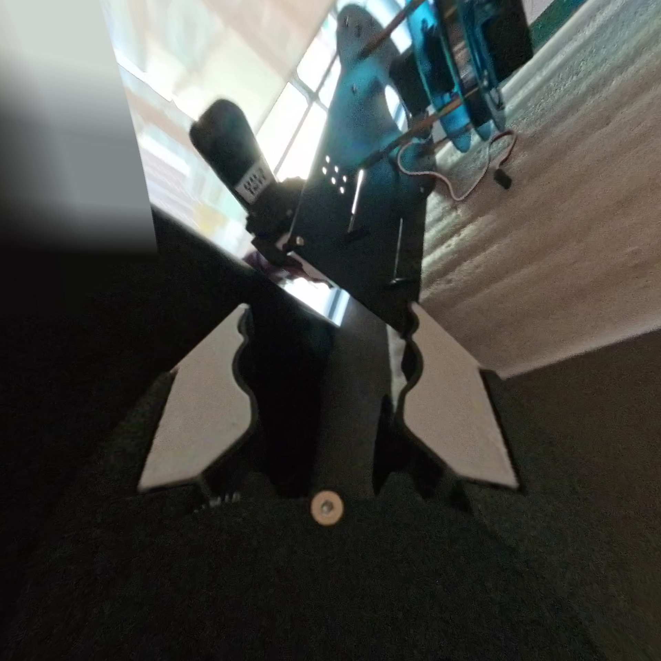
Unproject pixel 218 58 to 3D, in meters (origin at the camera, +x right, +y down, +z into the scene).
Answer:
(-0.773, -1.883, 1.919)

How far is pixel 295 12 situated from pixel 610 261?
3.291 metres

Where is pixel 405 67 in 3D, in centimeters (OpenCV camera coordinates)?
(5.9, -20.7, 21.8)

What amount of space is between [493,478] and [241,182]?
0.913 feet

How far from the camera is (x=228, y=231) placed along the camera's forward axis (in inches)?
83.92

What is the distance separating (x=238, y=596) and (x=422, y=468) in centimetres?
4.5

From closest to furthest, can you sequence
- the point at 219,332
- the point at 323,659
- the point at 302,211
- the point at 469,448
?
the point at 323,659 < the point at 469,448 < the point at 219,332 < the point at 302,211

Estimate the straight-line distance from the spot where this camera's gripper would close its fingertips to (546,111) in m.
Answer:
0.227

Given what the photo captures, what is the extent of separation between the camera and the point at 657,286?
11.7 centimetres

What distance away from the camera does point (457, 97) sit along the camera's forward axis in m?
0.195

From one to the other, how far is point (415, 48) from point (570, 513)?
26.1 cm

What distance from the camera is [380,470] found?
7.57 inches

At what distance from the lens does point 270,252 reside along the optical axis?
0.250m

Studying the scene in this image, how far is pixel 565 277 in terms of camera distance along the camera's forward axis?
0.148 metres

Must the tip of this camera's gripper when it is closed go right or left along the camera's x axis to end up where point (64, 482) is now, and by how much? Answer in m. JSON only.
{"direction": "left", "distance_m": 0.148}

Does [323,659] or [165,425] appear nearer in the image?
[323,659]

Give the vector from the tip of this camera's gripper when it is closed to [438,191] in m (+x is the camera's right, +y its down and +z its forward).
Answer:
(0.110, -0.125, 0.128)

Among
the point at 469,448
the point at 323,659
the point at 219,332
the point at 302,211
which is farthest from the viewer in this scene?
the point at 302,211

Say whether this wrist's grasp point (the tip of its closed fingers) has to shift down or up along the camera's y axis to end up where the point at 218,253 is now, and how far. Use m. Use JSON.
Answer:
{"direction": "up", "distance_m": 0.060}

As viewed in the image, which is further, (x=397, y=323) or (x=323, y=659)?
(x=397, y=323)

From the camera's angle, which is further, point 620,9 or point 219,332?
point 620,9

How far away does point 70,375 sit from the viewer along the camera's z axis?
0.170 m

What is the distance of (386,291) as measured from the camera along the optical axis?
0.642 ft

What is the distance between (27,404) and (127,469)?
152 mm

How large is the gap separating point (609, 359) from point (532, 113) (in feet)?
0.703

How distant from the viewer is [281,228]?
25.8 centimetres

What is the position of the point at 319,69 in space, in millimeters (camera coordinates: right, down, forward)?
(-97, -2404, 2554)
